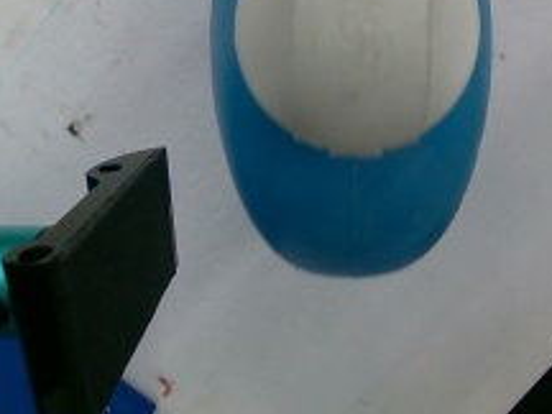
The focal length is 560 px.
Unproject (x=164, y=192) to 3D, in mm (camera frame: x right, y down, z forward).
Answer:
(-22, -3, 113)

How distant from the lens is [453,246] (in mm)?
266

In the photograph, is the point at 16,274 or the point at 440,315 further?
the point at 440,315

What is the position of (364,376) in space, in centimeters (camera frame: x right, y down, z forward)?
(4.5, 8.6, 28.5)

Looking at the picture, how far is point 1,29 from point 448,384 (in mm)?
278

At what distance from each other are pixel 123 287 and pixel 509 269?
0.735 ft

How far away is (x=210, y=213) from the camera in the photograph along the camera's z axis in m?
0.28

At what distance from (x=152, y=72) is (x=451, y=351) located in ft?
0.66

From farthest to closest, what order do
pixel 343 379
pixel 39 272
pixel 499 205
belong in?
pixel 343 379 > pixel 499 205 > pixel 39 272

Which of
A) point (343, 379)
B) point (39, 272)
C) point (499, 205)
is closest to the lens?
point (39, 272)

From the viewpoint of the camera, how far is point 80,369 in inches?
3.07

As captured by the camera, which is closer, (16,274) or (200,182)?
(16,274)

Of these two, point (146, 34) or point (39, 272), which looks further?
point (146, 34)

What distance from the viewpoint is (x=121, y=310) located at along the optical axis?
9.0 cm

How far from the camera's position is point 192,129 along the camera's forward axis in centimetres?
26.7

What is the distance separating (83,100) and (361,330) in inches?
6.90

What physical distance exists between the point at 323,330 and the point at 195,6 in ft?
0.55

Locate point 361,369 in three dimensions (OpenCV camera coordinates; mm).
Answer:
(44, 82, 284)

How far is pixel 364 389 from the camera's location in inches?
11.26

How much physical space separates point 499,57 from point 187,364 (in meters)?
0.21

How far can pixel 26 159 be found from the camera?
0.28 meters

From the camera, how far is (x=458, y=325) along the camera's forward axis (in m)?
0.27

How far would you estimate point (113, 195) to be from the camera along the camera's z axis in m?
0.09
